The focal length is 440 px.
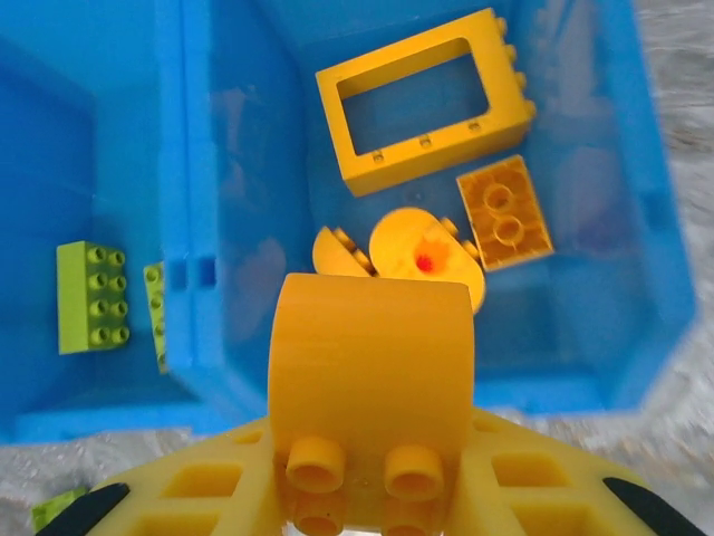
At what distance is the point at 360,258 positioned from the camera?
8.62 inches

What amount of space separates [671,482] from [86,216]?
0.364 meters

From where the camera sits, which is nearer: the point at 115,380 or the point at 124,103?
the point at 115,380

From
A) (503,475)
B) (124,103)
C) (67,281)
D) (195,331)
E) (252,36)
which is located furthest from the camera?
(124,103)

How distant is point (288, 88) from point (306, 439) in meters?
0.210

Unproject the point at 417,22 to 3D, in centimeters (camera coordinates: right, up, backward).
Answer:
(3.4, 14.1, -24.9)

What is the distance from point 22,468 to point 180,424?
167 mm

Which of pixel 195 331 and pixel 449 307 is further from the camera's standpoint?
pixel 195 331

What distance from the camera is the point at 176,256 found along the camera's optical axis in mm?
149

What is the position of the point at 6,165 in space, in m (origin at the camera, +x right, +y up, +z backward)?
(-0.193, 0.056, -0.236)

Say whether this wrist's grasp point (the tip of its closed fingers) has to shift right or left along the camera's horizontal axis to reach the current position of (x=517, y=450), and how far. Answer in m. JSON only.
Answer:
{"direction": "right", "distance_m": 0.025}

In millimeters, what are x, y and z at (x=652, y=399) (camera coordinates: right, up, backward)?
(145, -64, -213)

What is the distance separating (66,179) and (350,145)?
18.7 cm

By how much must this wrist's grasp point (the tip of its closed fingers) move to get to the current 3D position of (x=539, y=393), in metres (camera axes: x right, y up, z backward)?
(0.071, -0.014, -0.079)

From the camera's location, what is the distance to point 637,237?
0.127 m

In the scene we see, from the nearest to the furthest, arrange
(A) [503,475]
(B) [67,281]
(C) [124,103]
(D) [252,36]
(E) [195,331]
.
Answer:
(A) [503,475]
(E) [195,331]
(D) [252,36]
(B) [67,281]
(C) [124,103]

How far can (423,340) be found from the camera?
0.067 m

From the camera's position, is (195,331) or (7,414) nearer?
(195,331)

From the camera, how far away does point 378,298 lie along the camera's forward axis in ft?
0.234

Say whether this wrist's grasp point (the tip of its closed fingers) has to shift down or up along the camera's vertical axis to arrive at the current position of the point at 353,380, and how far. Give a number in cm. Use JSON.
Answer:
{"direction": "up", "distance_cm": 1.8}

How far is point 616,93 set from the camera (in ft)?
0.425

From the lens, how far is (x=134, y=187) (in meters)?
0.286

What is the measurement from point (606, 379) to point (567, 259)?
0.055 metres

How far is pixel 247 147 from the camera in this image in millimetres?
180

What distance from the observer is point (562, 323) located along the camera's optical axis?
0.210 metres

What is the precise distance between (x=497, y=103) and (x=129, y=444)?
288 mm

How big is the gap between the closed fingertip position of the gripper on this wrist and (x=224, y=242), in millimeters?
88
